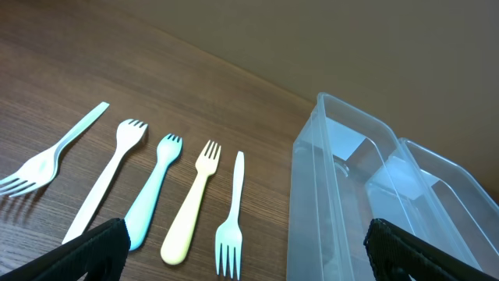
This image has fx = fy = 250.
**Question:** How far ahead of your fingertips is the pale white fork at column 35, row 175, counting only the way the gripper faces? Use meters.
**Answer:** 0.109 meters

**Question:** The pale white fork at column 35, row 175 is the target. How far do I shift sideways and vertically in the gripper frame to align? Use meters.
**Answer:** left 0.183 meters / down 0.049 meters

